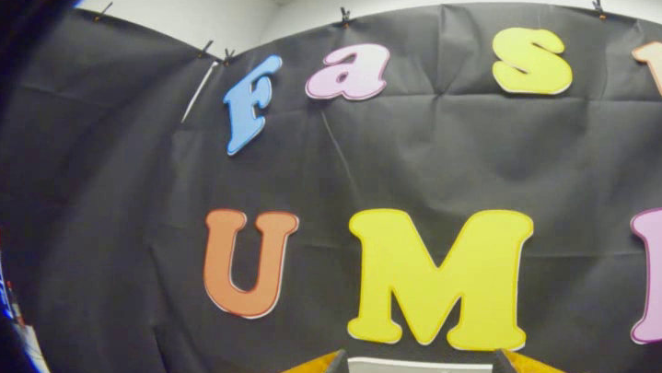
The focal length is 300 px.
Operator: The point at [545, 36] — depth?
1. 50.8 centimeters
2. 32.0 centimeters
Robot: 1
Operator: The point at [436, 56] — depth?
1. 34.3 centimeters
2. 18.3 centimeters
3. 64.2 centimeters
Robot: 3
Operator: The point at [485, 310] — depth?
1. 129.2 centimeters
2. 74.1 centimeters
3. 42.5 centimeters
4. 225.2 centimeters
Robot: 3
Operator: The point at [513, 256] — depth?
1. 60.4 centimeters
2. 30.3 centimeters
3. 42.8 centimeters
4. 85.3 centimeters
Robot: 3
